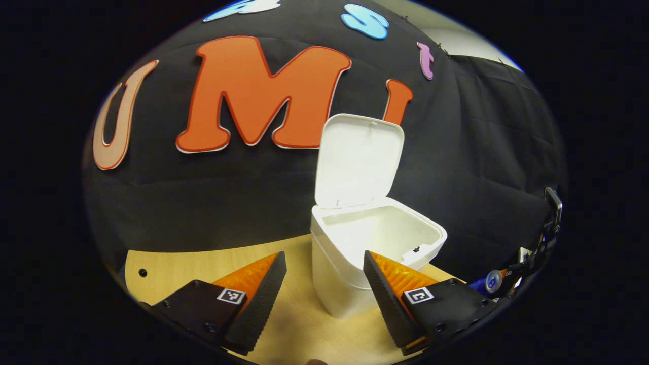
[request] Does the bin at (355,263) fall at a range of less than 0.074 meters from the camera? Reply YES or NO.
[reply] NO
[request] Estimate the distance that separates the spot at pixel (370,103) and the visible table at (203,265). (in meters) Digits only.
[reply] 0.758
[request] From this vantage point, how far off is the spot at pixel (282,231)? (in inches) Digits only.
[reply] 18.7
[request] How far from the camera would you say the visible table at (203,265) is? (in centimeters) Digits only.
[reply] 33.4
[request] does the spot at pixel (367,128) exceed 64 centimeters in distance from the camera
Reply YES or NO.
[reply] NO
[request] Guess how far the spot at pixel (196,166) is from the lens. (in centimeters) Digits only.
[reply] 25.5
